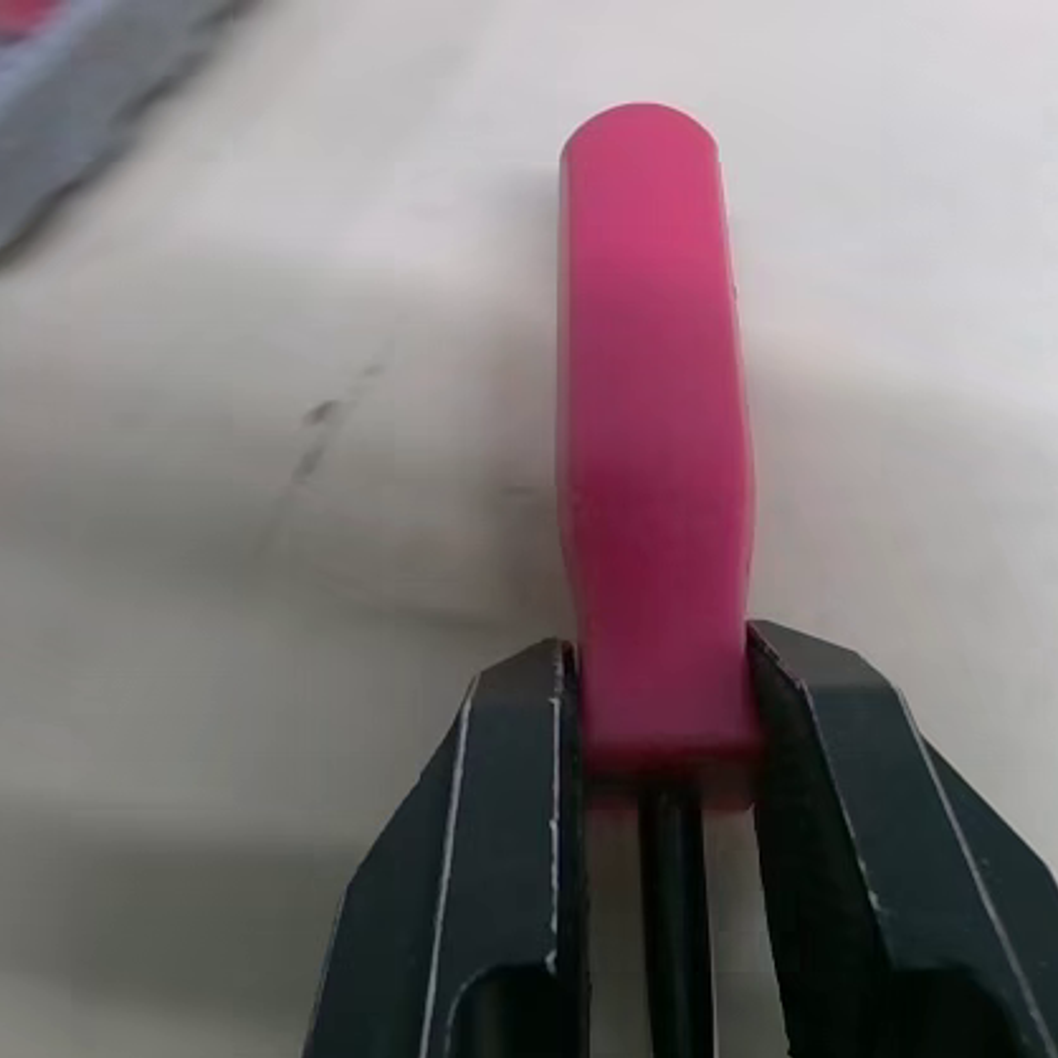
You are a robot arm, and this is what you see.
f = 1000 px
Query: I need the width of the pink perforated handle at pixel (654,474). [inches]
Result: About 0.8 inches.
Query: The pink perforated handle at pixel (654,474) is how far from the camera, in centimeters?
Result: About 10.0 centimeters.
